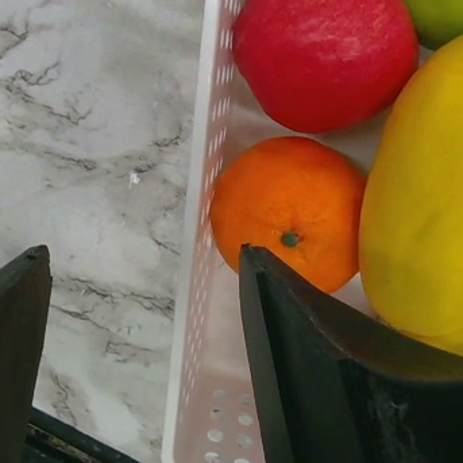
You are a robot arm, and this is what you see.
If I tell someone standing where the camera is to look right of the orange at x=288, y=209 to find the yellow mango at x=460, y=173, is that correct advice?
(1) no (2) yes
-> (2)
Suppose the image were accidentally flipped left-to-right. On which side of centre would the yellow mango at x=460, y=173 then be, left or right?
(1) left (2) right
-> (1)
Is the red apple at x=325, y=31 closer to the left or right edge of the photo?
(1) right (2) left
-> (1)
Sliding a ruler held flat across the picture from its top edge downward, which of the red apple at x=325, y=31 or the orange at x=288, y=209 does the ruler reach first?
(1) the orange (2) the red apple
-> (2)
